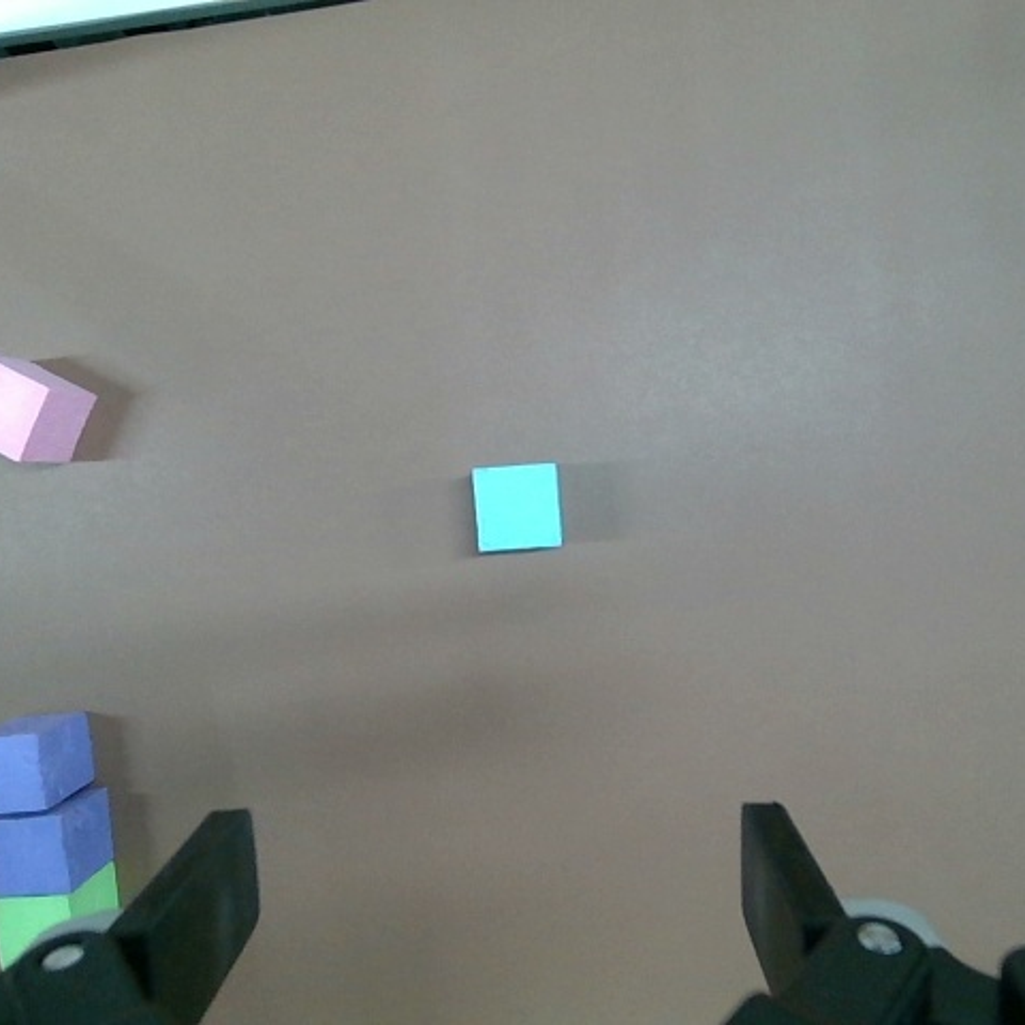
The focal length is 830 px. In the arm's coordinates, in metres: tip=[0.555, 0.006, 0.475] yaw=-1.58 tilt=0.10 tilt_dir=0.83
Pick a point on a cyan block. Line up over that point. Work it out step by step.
Cyan block: pixel (517, 509)
Going straight down, the gripper lands at: (581, 560)
Error right in the picture ~ -0.042 m
Error up in the picture ~ 0.044 m
Picture right, in the arm's axes = (cos(yaw), sin(yaw)) = (cos(-1.58), sin(-1.58)) = (-0.009, -1.000)
Picture up, in the arm's axes = (-sin(yaw), cos(yaw)) = (1.000, -0.009)
Move = error right * picture right + error up * picture up = -0.042 * (-0.009, -1.000) + 0.044 * (1.000, -0.009) = (0.044, 0.042) m
New position = tip + move = (0.555, 0.006) + (0.044, 0.042) = (0.599, 0.048) m
Length of the move = sqrt(0.044**2 + 0.042**2) = 0.061 m
Lined up to begin with (within 0.02 m)? 0.061 >= 0.02, so no
